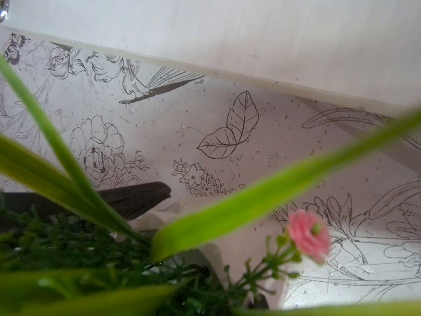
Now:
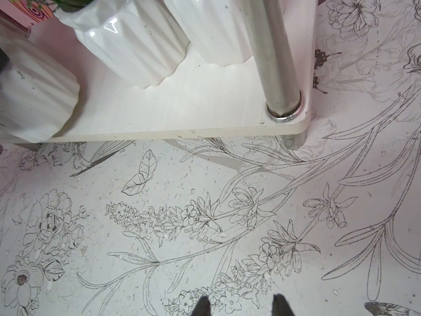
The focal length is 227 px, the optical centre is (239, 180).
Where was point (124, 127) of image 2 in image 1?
[242, 61]
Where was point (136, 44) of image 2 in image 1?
out of view
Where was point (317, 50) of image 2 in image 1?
out of view
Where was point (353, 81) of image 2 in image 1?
out of view
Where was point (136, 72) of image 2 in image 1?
out of view
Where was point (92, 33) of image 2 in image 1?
out of view
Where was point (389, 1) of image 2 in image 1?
out of view
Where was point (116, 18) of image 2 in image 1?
out of view
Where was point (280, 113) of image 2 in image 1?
out of view
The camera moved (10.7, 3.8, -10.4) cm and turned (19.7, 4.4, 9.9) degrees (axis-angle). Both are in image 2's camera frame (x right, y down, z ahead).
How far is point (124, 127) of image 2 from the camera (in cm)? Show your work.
Same point in image 1: (242, 61)
Lens distortion: small, but non-square pixels can throw off triangulation
Depth ≈ 24.0 cm
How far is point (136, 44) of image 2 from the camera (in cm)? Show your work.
Same point in image 1: out of view, so can't triangulate
Depth ≈ 19.6 cm
